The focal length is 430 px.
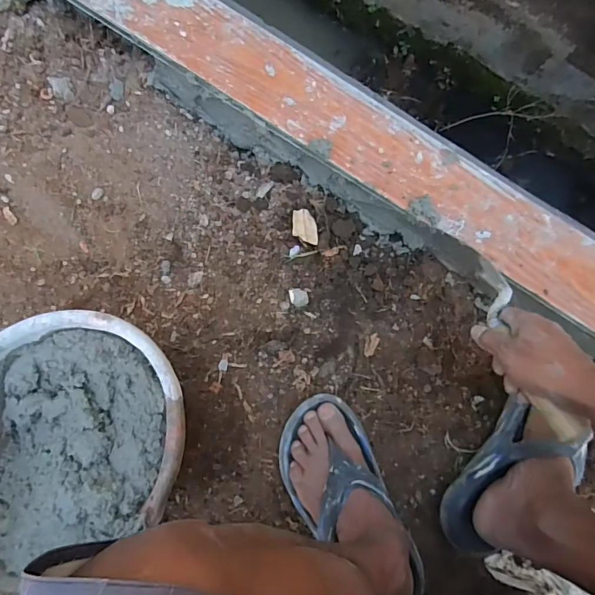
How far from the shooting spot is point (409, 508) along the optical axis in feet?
1.86

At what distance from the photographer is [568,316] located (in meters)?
0.53

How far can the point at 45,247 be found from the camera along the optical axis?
1.903ft

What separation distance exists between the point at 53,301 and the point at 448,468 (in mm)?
562

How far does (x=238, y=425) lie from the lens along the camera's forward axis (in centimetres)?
55.3

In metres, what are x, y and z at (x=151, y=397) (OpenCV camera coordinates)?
(-0.138, 0.095, 0.411)

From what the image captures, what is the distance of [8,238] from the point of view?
1.891 feet

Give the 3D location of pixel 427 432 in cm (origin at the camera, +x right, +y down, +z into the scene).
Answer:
(17.4, 18.0, 57.9)

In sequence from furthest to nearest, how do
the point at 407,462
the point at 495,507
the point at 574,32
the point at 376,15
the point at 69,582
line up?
1. the point at 376,15
2. the point at 574,32
3. the point at 407,462
4. the point at 495,507
5. the point at 69,582

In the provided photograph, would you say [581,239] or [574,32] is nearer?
[581,239]

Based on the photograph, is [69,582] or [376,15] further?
[376,15]

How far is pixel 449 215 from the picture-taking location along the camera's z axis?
53.9 cm

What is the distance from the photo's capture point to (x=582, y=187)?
1.21m

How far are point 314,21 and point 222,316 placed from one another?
40.95 inches

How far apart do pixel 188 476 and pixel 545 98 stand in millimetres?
1157

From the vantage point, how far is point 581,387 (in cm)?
35.7

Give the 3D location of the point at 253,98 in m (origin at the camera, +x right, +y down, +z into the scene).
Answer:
(-0.056, -0.251, 0.545)

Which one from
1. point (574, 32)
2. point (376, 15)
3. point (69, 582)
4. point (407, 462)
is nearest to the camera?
point (69, 582)

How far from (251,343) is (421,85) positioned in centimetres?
100.9

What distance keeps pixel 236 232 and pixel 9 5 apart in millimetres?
472

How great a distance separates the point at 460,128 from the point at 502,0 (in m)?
0.32

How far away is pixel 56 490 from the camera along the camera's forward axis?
0.40m

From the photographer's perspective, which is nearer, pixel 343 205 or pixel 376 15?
pixel 343 205
